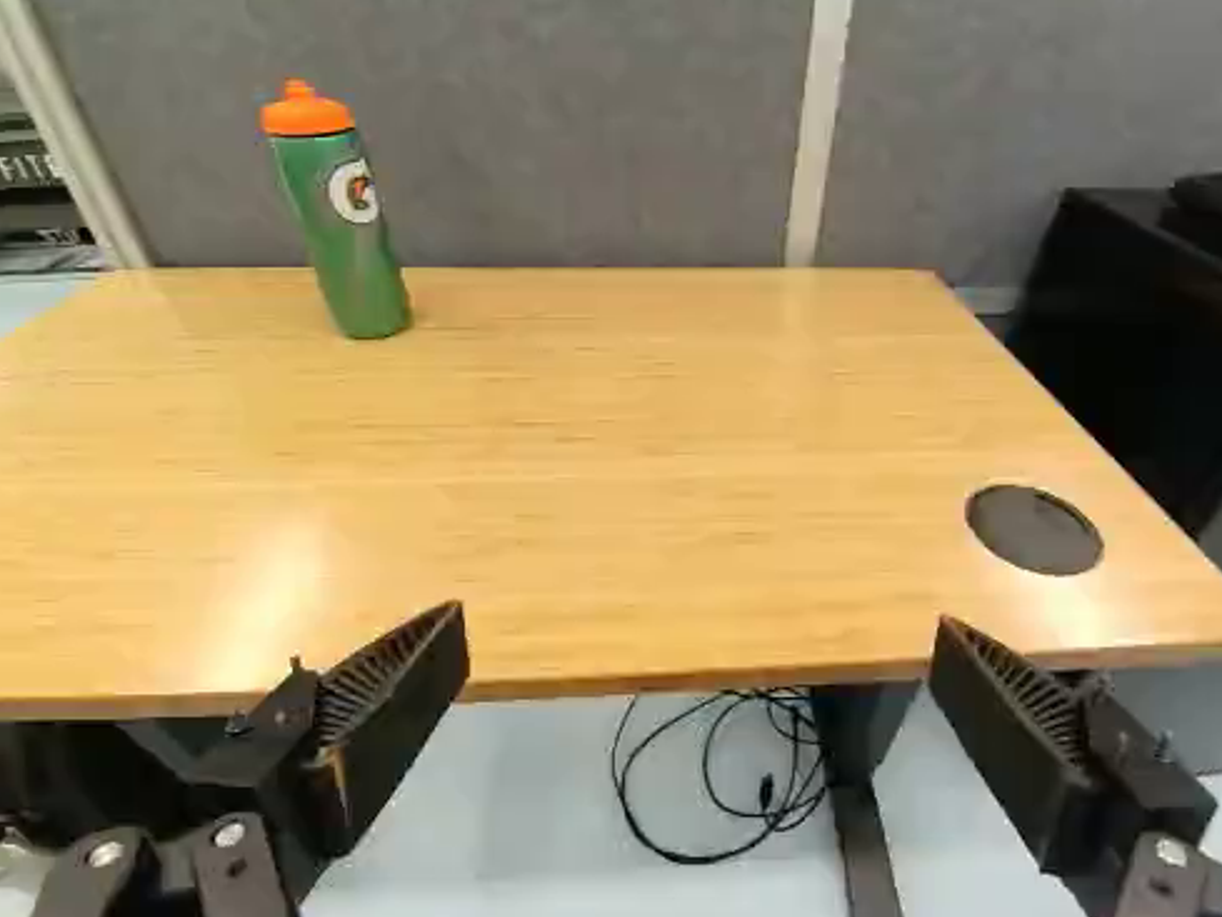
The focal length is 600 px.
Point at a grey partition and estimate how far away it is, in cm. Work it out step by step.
Pixel: (551, 71)
Edges: (63, 66), (800, 66)
Size in pixels = 800 - 63 = 737 px
True size ≈ 80.9 cm
Depth = focal length · true size / size in pixels = 600 · 80.9 / 737 = 65.9 cm
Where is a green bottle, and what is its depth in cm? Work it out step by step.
Pixel: (351, 233)
Edges: (301, 221), (376, 194)
Size in pixels = √((376 - 301)² + (221 - 194)²) = 80 px
True size ≈ 7.0 cm
Depth = focal length · true size / size in pixels = 600 · 7.0 / 80 = 52.5 cm
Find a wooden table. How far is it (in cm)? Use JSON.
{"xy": [625, 418], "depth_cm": 52.6}
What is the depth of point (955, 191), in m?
0.786
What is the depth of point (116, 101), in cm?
64.0
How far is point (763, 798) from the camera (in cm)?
93.7
